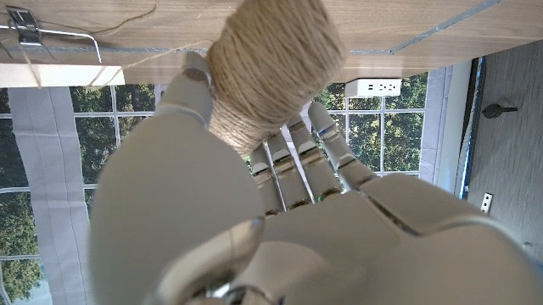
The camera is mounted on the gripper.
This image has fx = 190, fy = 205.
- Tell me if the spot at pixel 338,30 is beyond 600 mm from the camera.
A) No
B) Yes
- A) No
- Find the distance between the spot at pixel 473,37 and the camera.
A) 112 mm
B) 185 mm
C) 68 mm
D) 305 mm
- D) 305 mm
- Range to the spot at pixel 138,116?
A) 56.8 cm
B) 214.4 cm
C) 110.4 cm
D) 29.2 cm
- A) 56.8 cm
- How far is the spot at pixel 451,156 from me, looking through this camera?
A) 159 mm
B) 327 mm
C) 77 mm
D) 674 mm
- D) 674 mm
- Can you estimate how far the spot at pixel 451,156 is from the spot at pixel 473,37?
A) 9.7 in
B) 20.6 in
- B) 20.6 in
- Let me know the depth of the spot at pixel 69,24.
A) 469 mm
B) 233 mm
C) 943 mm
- B) 233 mm
